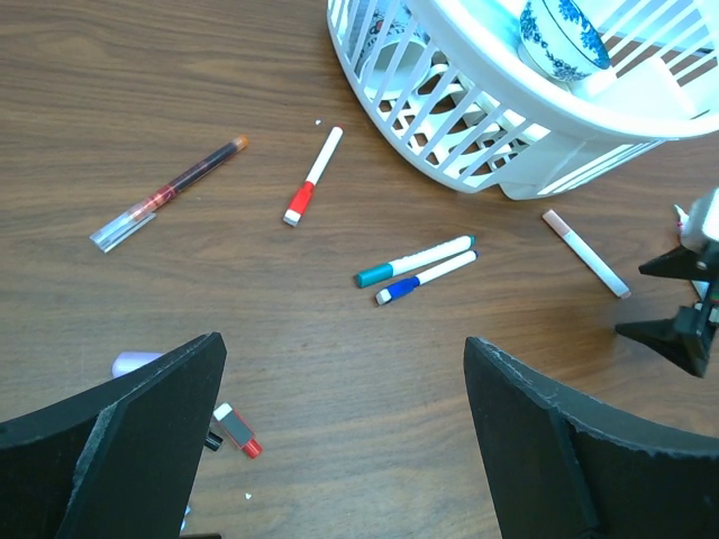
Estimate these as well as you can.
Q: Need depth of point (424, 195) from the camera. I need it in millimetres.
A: 415 millimetres
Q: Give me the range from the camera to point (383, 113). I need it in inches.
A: 15.5 inches
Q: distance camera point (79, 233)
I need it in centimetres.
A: 30.1 centimetres
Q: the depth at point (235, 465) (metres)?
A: 0.287 metres
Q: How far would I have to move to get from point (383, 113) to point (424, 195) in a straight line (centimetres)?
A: 8.3 centimetres
